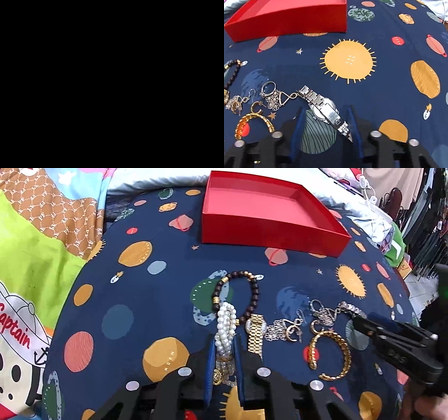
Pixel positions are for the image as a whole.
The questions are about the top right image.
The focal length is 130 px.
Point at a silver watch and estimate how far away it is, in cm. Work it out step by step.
Location: (324, 111)
Endpoints: (322, 121), (333, 102)
Size in pixels = sqrt((333 - 322)**2 + (121 - 102)**2) = 22 px
Actual size ~ 2.2 cm
Distance from the camera = focal length * actual size / size in pixels = 130 * 2.2 / 22 = 13.0 cm
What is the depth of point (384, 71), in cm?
14.7
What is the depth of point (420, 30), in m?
0.186
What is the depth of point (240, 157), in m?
0.053
